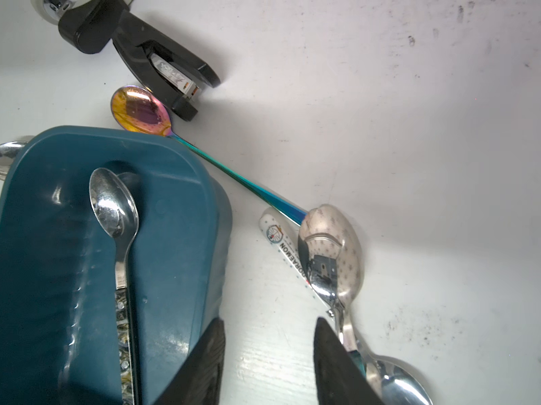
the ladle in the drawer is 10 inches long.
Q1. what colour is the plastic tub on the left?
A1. it's a dark teal blue.

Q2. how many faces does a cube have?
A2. a cube has six faces.

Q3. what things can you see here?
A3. several spoons, a plastic tub, a black plastic gadget and gripper fingers

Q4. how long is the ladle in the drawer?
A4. 10 inches

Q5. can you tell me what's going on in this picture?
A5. a gripper is held over a white surface with some spoons on it, next to a tub that has another spoon inside.

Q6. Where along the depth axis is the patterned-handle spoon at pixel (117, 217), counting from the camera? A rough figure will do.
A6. 191mm

